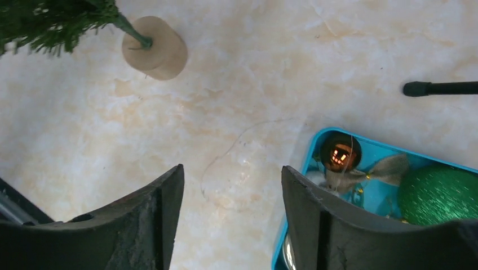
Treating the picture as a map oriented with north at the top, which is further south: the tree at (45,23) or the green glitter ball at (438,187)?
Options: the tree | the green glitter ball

the green glitter ball

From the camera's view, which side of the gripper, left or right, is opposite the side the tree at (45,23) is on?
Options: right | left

right

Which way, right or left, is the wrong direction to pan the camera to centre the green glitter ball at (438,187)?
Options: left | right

left

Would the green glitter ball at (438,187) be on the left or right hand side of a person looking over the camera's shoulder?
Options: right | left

right

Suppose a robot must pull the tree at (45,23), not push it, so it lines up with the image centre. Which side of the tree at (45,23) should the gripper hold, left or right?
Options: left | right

right

